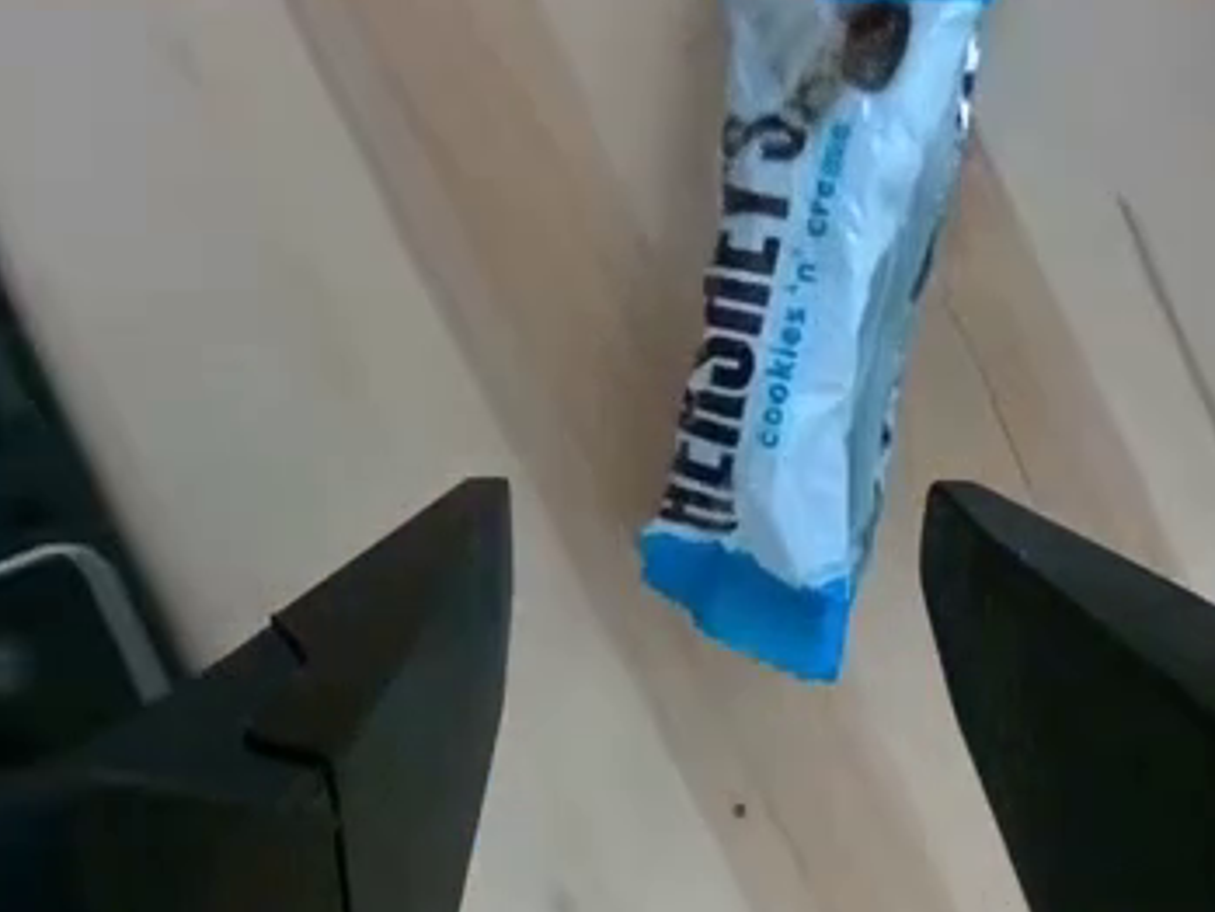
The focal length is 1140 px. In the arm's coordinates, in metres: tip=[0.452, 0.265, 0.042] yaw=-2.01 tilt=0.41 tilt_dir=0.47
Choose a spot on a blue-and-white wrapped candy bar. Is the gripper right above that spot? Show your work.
Blue-and-white wrapped candy bar: pixel (812, 294)
Where the gripper would land: (798, 491)
Error right in the picture ≈ 0.001 m
Error up in the picture ≈ 0.023 m
Picture right, in the arm's axes = (cos(yaw), sin(yaw)) = (cos(-2.01), sin(-2.01)) = (-0.425, -0.905)
Picture up, in the arm's axes = (-sin(yaw), cos(yaw)) = (0.905, -0.425)
Move = error right × picture right + error up × picture up = 0.001 × (-0.425, -0.905) + 0.023 × (0.905, -0.425) = (0.020, -0.011) m
Goal = tip + move = (0.452, 0.265) + (0.020, -0.011) = (0.472, 0.254) m
Distance to move = √(0.020² + (-0.011)²) = 0.023 m
Lined up (within 0.02 m)? 0.023 ≥ 0.02, so no
